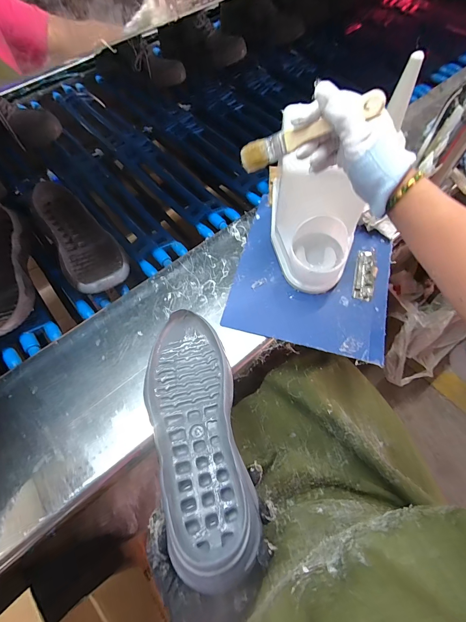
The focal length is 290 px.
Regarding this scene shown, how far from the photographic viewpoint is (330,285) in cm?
48.9

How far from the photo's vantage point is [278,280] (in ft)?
1.68

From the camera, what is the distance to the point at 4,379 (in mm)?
459

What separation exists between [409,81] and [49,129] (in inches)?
31.79

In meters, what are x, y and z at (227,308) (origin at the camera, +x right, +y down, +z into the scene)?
(-0.009, -0.005, 0.491)

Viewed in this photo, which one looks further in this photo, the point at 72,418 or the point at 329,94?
the point at 72,418

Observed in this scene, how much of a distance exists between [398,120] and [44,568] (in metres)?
1.40

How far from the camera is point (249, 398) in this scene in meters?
0.53

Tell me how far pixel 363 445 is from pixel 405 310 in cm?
56.1

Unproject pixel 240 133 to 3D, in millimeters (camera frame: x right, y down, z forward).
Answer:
(20, -466, 772)

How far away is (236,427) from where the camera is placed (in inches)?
19.64

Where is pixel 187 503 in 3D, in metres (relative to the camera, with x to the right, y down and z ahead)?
(-0.049, 0.209, 0.319)

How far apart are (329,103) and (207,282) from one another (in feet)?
1.02

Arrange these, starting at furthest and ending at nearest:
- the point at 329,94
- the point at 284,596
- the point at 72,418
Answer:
the point at 72,418 → the point at 329,94 → the point at 284,596

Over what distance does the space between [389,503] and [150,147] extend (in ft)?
2.95

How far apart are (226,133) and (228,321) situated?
57.0cm

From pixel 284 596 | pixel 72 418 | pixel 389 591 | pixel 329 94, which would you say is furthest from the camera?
pixel 72 418

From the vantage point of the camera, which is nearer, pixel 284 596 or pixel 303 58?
pixel 284 596

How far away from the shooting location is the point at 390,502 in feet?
1.41

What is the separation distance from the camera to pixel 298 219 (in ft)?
1.51

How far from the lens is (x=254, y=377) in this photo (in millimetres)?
541

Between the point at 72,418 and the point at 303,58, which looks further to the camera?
the point at 303,58

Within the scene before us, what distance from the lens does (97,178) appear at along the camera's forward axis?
2.274ft
